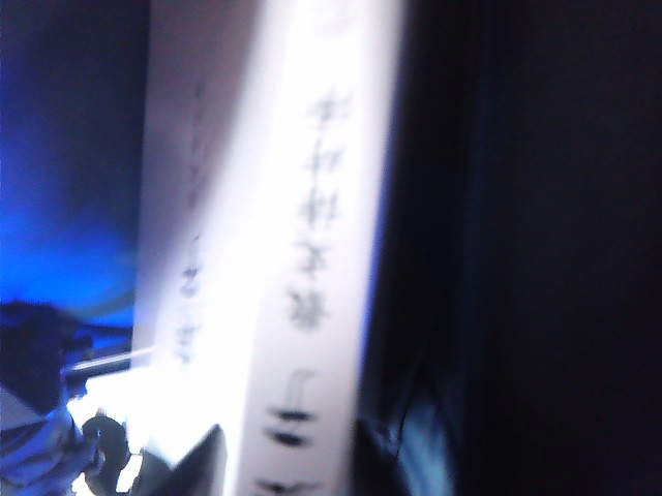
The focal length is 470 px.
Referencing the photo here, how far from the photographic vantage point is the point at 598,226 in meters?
0.104

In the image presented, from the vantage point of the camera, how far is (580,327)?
108 mm

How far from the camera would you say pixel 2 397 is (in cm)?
20.3

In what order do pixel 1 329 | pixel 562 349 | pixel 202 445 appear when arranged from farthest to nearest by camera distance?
pixel 1 329 → pixel 562 349 → pixel 202 445

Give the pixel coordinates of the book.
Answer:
(280,259)

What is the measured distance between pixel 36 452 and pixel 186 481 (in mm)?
237

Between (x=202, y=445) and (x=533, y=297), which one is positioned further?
(x=533, y=297)

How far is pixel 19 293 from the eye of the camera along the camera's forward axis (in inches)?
8.94

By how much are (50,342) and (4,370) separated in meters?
0.023

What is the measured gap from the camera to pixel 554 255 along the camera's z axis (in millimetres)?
110

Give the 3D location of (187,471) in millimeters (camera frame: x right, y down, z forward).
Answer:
(-25, 38, 79)

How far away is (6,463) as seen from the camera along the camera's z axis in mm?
248

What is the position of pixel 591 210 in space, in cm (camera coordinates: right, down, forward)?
(5.6, -0.8, 10.5)

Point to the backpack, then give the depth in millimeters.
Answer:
(538, 259), 112 millimeters

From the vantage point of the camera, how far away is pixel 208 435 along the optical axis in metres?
0.090

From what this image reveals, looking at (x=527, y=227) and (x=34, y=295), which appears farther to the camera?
(x=34, y=295)

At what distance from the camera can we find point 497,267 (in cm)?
11.9

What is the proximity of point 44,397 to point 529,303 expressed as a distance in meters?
0.212

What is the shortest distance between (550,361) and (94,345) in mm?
224
